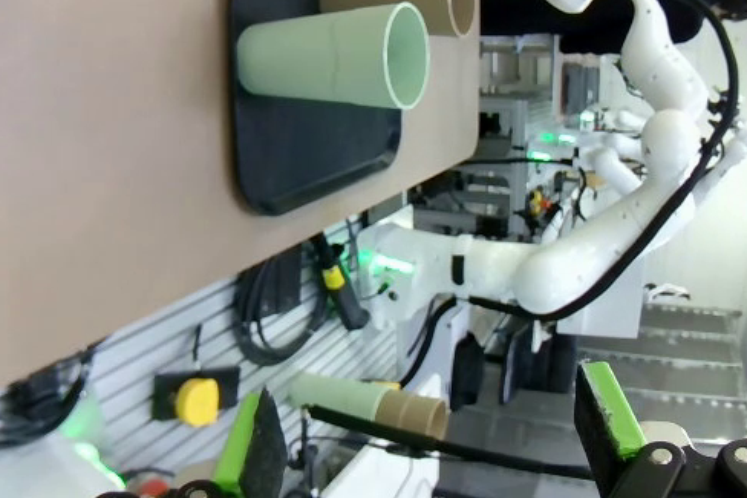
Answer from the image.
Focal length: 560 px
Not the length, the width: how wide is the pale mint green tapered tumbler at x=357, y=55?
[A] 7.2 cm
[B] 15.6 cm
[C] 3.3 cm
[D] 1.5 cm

A

